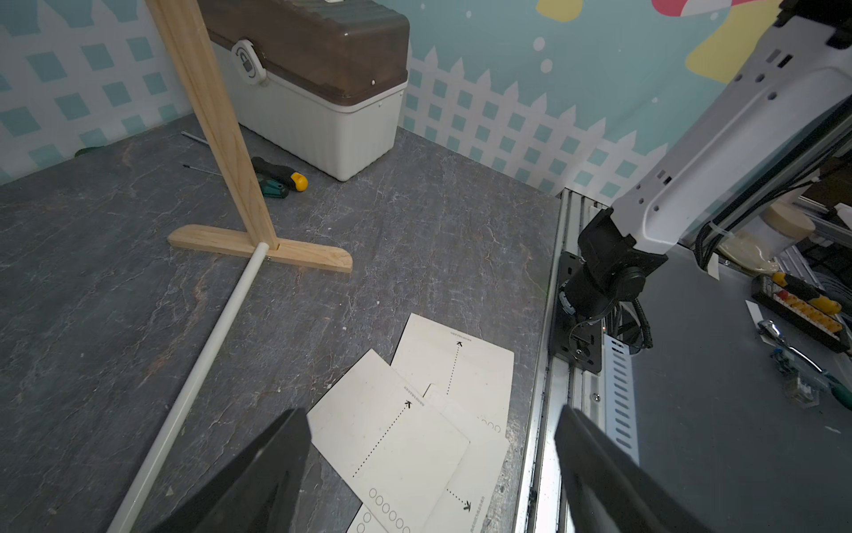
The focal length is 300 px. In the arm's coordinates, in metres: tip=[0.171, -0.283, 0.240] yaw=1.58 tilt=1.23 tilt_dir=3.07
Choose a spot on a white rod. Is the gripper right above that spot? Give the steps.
White rod: at (137, 495)
Going straight down, the gripper lands at: (375, 509)
Error right in the image ≈ -0.183 m
Error up in the image ≈ 0.006 m
Image right, in the arm's axes = (cos(yaw), sin(yaw)) = (cos(1.58), sin(1.58)) = (-0.009, 1.000)
Image up, in the arm's axes = (-sin(yaw), cos(yaw)) = (-1.000, -0.009)
Move = error right × image right + error up × image up = -0.183 × (-0.009, 1.000) + 0.006 × (-1.000, -0.009) = (-0.004, -0.183) m
Target = tip + move = (0.171, -0.283) + (-0.004, -0.183) = (0.167, -0.466) m
Length of the move = √((-0.004)² + (-0.183)²) = 0.183 m
Lined up (within 0.02 m)? 0.183 ≥ 0.02, so no
